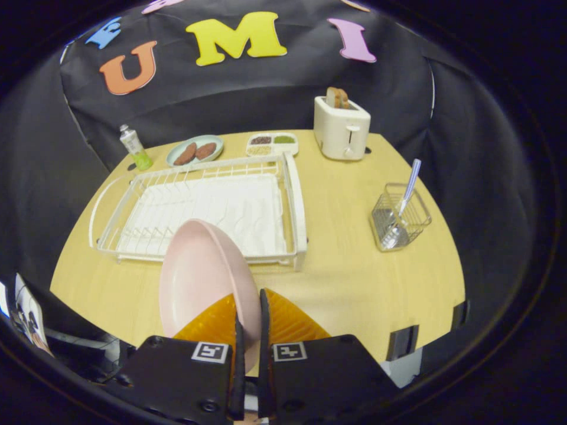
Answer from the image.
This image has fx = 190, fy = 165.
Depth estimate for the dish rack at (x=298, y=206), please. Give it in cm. 27.7
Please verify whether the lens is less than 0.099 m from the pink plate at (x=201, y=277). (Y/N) N.
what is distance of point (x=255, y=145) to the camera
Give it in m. 0.591
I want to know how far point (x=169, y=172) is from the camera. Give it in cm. 42.2
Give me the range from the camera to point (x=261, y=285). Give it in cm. 28.7
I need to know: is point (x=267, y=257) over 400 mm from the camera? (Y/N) N.
